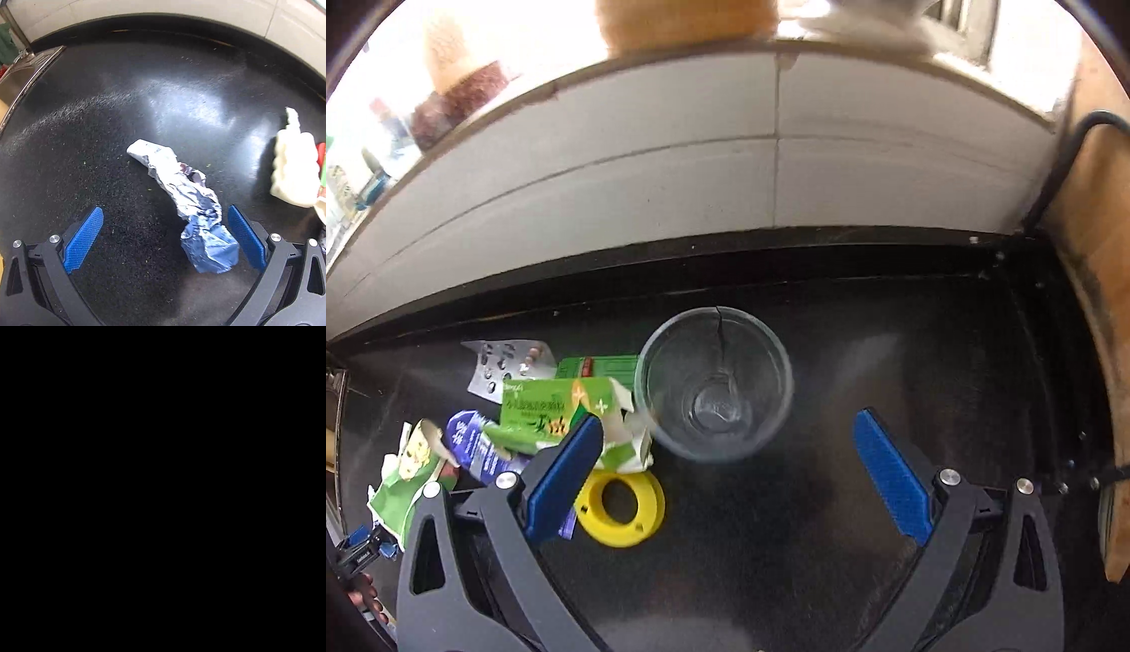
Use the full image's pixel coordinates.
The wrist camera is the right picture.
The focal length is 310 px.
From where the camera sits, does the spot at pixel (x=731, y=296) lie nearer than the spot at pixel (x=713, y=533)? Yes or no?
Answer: No
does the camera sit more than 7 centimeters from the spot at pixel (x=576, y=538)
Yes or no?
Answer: Yes
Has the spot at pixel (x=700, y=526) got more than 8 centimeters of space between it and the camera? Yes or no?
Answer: Yes
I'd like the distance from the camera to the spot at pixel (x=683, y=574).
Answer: 15.4 centimeters
